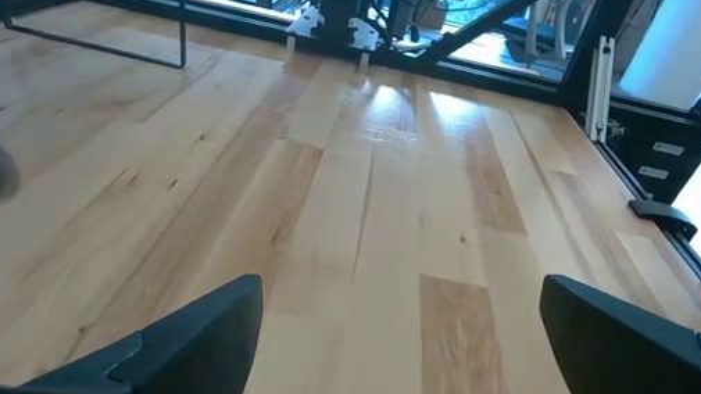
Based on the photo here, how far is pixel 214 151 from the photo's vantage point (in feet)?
1.226

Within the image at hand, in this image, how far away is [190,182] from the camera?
1.089ft

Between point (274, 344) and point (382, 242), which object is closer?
point (274, 344)

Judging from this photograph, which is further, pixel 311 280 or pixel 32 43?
pixel 32 43

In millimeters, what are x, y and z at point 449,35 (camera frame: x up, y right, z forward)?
(227, 139, 637)

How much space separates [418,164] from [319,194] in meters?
0.117

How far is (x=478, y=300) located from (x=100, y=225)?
0.236 metres

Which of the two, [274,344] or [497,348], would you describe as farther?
[497,348]

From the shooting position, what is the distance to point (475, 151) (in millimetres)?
469

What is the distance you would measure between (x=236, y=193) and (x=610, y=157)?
446 millimetres

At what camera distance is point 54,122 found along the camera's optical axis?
0.369 meters

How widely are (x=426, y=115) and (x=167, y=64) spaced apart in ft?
0.980

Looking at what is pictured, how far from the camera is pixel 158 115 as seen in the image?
0.411 meters

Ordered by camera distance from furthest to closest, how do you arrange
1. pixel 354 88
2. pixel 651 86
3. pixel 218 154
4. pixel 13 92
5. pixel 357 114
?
1. pixel 651 86
2. pixel 354 88
3. pixel 357 114
4. pixel 13 92
5. pixel 218 154

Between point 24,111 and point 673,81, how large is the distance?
4.081m

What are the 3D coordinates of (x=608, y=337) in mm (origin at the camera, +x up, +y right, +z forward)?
(-26, 47, 79)

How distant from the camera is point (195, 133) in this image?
39.3 centimetres

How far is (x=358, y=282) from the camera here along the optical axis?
10.77 inches

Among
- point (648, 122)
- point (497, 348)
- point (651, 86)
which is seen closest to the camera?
point (497, 348)

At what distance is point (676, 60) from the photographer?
325.6 centimetres

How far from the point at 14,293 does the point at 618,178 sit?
531 millimetres

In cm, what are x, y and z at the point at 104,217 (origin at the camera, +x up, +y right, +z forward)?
(-1.3, -15.3, 28.5)

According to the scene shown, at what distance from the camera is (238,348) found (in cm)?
9.0
